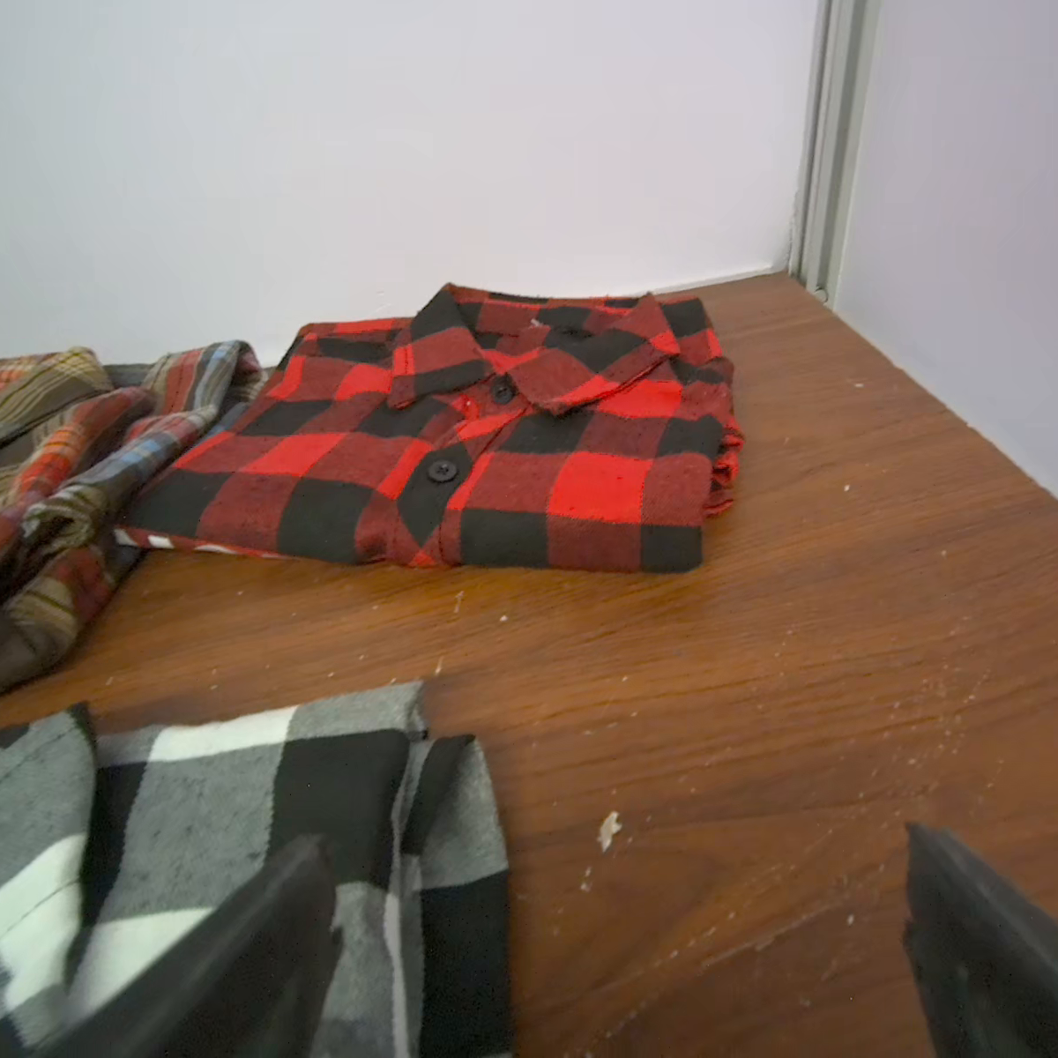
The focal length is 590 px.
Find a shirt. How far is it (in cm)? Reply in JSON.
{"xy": [495, 431], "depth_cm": 32.6}
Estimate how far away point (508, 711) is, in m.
0.226
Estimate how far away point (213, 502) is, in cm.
29.2
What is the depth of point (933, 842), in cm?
8.5
